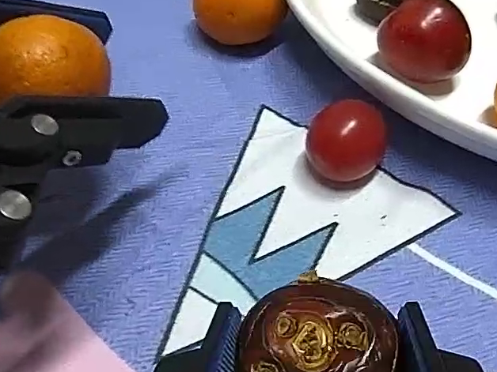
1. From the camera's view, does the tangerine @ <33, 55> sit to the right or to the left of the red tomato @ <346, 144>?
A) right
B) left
B)
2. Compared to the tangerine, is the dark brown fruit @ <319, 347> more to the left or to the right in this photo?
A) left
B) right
B)
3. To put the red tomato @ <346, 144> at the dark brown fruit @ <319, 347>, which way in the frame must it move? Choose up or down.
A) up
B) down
B)
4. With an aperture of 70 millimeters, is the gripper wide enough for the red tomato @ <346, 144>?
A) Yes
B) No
A)
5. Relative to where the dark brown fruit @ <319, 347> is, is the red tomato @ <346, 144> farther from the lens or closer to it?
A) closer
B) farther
B)
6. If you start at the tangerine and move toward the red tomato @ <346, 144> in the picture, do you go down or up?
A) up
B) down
B)
